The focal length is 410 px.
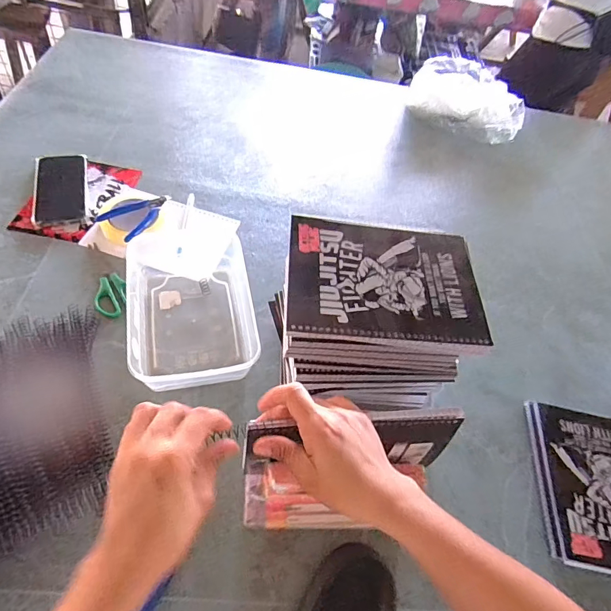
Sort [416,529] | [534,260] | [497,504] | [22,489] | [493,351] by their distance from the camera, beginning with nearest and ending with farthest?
[416,529]
[22,489]
[497,504]
[493,351]
[534,260]

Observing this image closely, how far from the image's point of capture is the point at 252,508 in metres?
0.456

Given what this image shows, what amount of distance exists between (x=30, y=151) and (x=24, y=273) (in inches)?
11.62

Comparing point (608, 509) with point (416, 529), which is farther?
point (608, 509)

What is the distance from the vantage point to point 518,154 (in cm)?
102.0

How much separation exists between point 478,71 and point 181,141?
83.9 cm

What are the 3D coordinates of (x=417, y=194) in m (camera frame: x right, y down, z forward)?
(0.234, -0.231, 0.865)

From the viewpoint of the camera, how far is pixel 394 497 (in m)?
0.299

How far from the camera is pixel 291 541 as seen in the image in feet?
1.521

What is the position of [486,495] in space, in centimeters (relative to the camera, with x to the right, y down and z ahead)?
(22.6, 23.7, 51.8)

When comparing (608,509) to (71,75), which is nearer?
(608,509)

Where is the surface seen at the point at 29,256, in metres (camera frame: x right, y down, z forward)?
(-0.422, -0.074, 0.633)

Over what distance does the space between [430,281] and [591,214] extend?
0.661m

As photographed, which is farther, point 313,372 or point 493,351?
point 493,351

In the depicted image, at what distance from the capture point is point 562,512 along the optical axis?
51.5 centimetres

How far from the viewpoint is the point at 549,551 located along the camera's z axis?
0.488 metres

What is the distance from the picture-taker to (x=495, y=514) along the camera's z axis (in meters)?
0.505

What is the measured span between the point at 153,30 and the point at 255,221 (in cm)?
185.5

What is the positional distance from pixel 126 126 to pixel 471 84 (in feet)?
2.907

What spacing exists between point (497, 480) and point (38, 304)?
667mm

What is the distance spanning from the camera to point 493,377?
2.078 feet

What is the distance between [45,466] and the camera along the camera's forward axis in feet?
1.401

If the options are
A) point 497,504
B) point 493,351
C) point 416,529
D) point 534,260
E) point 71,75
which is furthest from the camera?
point 71,75
